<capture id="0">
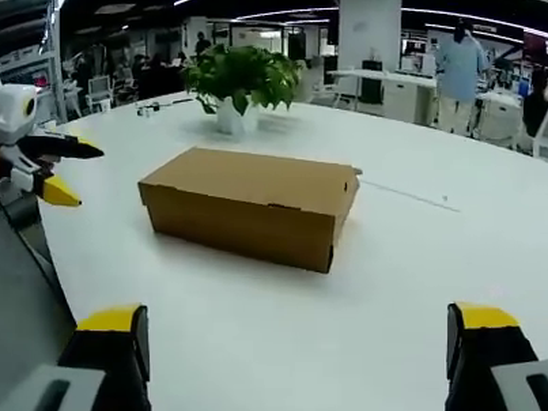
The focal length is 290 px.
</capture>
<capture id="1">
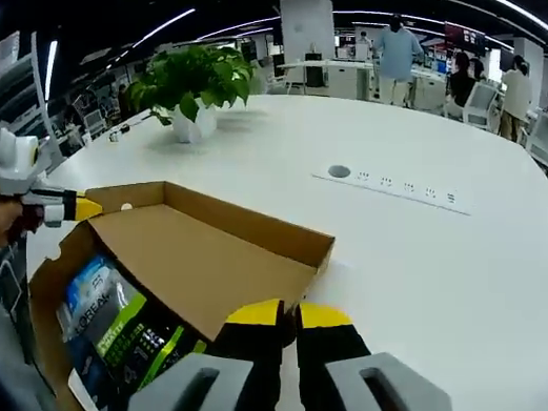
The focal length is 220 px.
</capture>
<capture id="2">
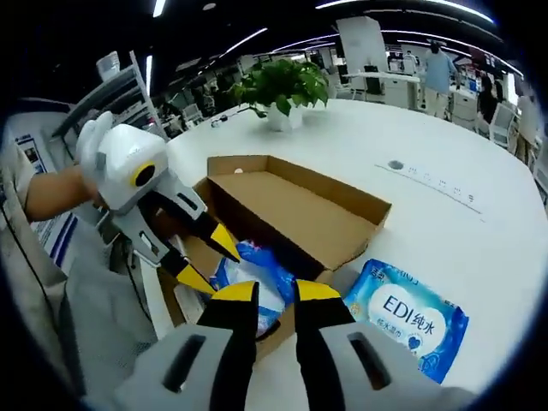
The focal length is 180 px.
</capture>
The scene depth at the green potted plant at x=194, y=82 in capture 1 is 18.6 inches.
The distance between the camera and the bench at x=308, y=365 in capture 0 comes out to 9.8 inches.
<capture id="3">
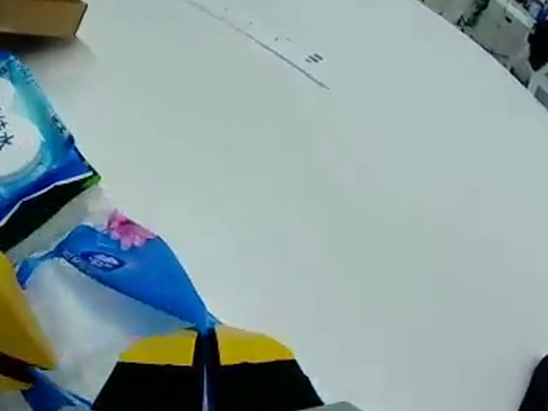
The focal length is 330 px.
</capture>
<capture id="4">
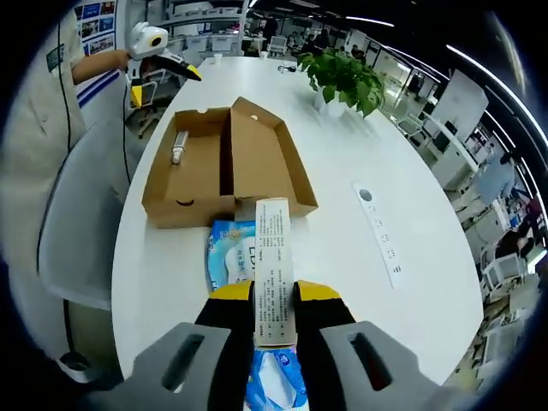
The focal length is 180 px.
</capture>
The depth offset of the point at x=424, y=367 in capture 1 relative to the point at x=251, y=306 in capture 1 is 1.0 inches.
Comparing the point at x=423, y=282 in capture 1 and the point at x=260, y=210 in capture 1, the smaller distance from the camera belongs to the point at x=423, y=282 in capture 1.
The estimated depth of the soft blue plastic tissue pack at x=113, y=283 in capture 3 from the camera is 4.9 inches.
